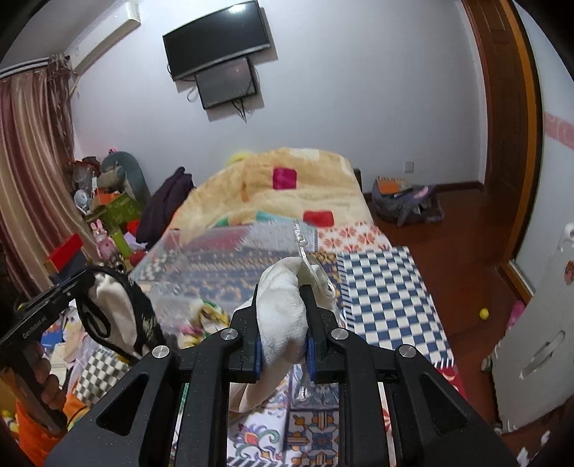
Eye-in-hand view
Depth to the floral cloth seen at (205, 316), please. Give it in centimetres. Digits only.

20.2

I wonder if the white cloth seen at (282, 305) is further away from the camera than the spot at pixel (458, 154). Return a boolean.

false

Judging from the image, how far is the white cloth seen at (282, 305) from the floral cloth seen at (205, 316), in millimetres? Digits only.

145

